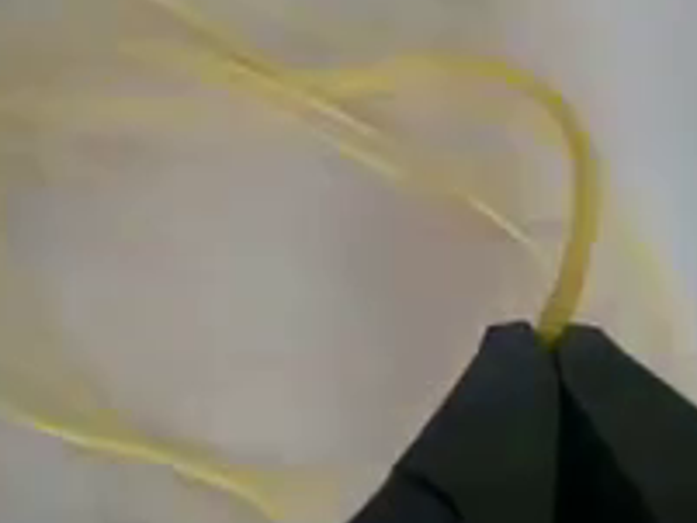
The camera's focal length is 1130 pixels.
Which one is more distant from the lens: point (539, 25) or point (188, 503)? Point (539, 25).
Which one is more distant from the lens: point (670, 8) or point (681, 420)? Point (670, 8).
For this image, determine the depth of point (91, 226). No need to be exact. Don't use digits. Twenty-four centimetres.
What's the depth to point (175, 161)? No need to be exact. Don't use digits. Twenty-five centimetres.
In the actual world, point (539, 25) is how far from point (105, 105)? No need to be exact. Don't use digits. Eleven centimetres.
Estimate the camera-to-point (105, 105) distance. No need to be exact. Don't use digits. Twenty-five centimetres.
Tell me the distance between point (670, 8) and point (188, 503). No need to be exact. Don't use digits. Eighteen centimetres.
